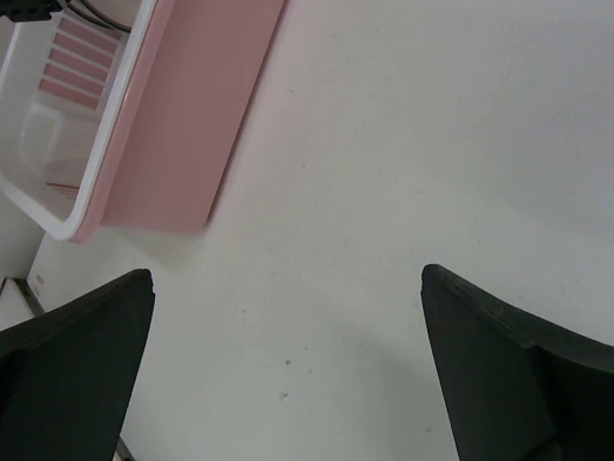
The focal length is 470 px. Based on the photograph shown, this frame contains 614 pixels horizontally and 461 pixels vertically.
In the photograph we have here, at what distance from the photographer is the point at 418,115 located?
14.05 inches

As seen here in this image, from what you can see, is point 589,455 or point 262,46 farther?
point 262,46

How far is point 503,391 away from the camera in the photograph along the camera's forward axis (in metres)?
0.090

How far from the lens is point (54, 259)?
700 millimetres

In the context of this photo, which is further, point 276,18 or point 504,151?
point 276,18

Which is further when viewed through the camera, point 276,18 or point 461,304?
point 276,18

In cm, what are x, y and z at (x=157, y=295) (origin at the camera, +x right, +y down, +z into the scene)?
(-16.8, 7.3, 52.3)

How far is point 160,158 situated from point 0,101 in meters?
0.287

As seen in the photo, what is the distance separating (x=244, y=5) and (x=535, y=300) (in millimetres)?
350

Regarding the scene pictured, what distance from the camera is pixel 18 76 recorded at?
1.788ft

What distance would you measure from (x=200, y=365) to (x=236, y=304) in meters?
0.076

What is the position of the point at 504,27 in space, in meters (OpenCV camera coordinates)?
(0.141, -0.145, 0.326)

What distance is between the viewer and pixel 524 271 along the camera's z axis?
0.292m

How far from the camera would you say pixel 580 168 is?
0.282m

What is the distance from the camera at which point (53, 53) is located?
0.562 meters

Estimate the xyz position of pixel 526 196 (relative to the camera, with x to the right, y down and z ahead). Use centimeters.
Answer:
(14.2, -2.2, 29.9)

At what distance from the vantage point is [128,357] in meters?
0.128

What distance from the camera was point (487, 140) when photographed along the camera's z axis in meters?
0.320

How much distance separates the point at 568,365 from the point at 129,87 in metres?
0.357

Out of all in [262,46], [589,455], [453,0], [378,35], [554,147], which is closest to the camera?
[589,455]

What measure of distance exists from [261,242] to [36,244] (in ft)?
1.816

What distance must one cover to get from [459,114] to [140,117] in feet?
0.821

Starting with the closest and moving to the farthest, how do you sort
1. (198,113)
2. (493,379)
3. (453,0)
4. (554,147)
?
(493,379)
(554,147)
(453,0)
(198,113)
